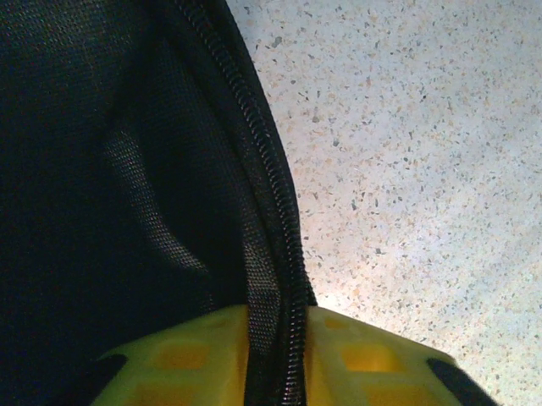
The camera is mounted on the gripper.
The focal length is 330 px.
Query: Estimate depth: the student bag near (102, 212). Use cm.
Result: 13 cm, roughly.
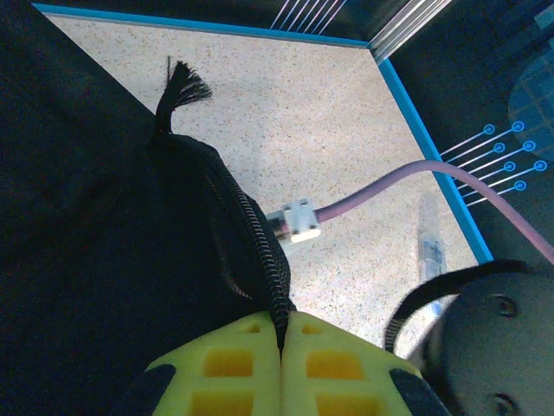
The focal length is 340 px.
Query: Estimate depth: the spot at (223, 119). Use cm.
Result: 40 cm, roughly.
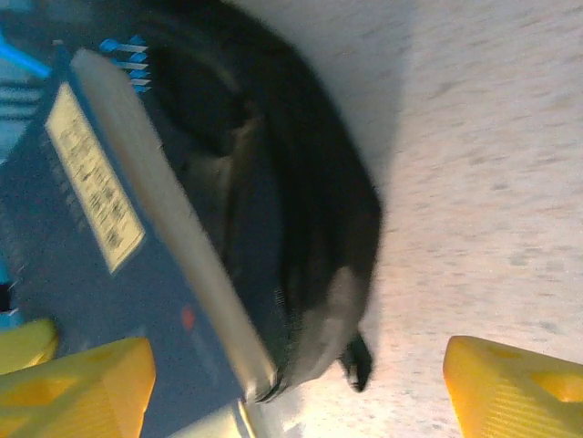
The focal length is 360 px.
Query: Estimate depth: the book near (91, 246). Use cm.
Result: 17 cm, roughly.
